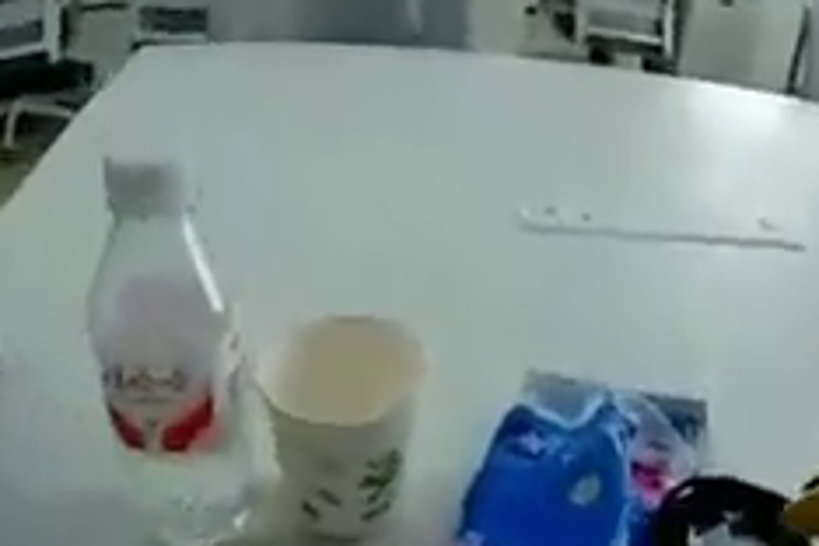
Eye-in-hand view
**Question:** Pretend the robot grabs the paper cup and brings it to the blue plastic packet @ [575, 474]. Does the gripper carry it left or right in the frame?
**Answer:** Right.

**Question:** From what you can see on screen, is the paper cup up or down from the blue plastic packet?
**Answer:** Up.

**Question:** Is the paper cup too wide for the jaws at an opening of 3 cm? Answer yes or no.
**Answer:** Yes.

